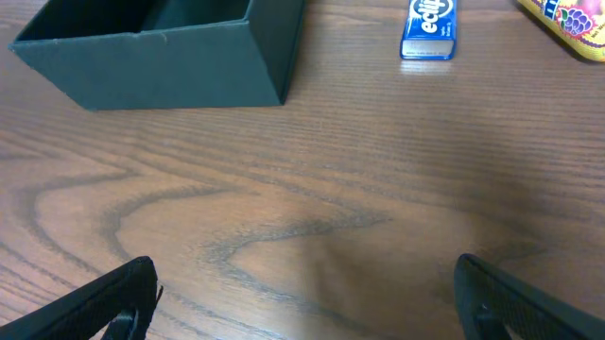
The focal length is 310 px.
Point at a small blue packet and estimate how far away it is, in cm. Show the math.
Location: (429, 32)
Endpoints: (405, 29), (456, 30)
Apparent span = sqrt((456 - 405)^2 + (30 - 29)^2) = 51 px
Actual span ≈ 3.6 cm
Distance = focal length * actual span / apparent span = 310 * 3.6 / 51 = 21.9 cm
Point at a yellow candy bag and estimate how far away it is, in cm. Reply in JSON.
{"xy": [572, 17], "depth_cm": 20.1}
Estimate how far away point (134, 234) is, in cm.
21.8
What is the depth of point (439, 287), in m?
0.162
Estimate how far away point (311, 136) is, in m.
0.227
